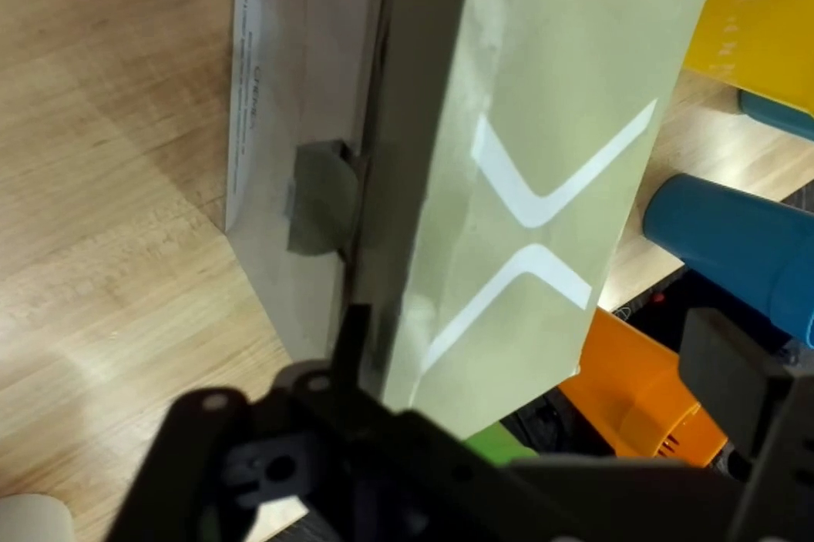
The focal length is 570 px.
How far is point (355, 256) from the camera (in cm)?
15.9
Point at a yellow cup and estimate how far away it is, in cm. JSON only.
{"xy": [811, 46], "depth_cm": 29.8}
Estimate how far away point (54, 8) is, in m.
0.23
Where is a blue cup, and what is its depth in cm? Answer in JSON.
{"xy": [800, 263], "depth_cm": 37.5}
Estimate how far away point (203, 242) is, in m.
0.30
